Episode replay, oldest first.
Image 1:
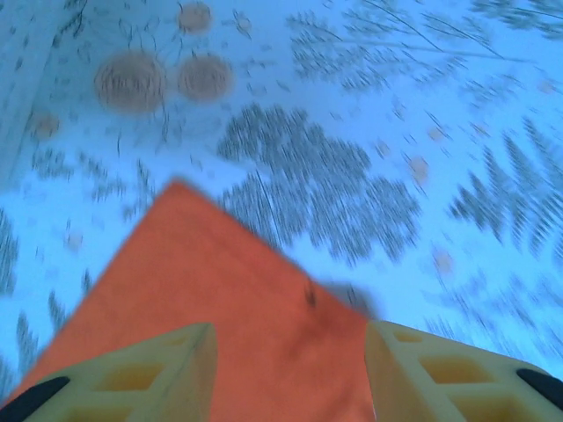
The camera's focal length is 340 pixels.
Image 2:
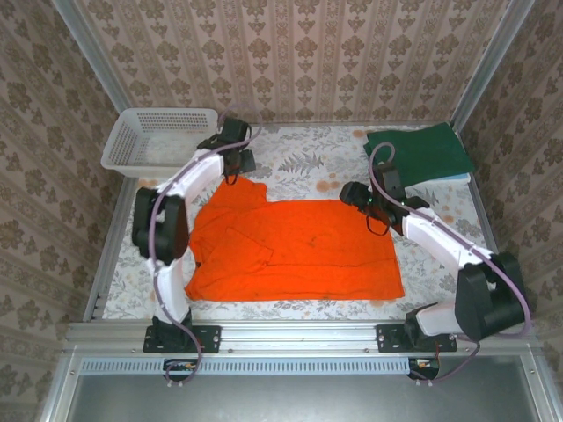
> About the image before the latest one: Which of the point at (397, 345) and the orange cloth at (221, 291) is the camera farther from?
the orange cloth at (221, 291)
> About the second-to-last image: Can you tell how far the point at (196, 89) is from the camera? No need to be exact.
0.20 m
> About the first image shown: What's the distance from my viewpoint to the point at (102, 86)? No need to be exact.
0.19 m
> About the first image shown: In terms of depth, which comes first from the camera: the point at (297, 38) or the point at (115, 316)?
the point at (115, 316)
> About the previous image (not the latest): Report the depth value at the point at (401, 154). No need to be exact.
0.21 m
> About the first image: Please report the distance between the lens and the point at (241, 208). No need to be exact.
0.20 m
